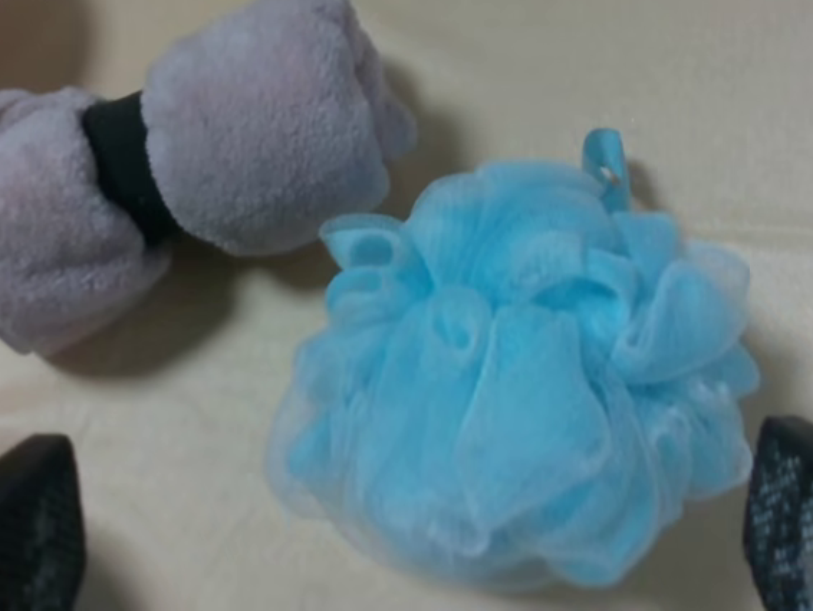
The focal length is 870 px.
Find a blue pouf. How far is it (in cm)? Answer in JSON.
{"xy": [526, 381], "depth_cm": 22.1}
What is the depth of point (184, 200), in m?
0.310
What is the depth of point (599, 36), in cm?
39.6
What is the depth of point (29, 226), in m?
0.301
